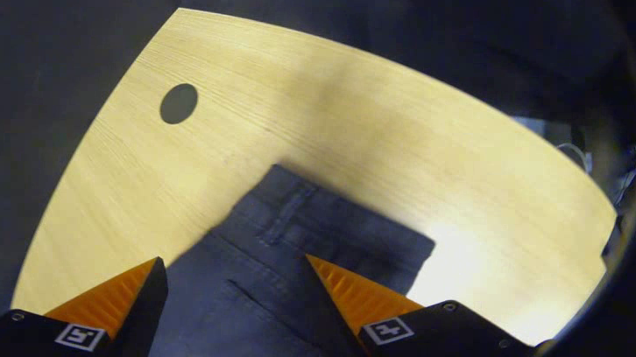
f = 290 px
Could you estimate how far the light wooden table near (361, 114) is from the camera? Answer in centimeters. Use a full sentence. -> Relative to the camera, the light wooden table near (361, 114) sits at a depth of 23.0 centimeters.
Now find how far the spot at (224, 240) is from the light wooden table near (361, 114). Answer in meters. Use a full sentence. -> A string stretched from the light wooden table near (361, 114) to the spot at (224, 240) would measure 0.165 meters.
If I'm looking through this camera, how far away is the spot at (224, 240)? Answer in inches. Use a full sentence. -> The distance between the lens and the spot at (224, 240) is 8.8 inches.
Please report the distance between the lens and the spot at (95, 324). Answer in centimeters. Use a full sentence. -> Looking through the camera, the spot at (95, 324) is about 6.4 centimeters away.
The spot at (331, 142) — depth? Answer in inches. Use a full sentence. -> From the lens, the spot at (331, 142) is about 9.0 inches away.
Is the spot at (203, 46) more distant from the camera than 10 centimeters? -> yep
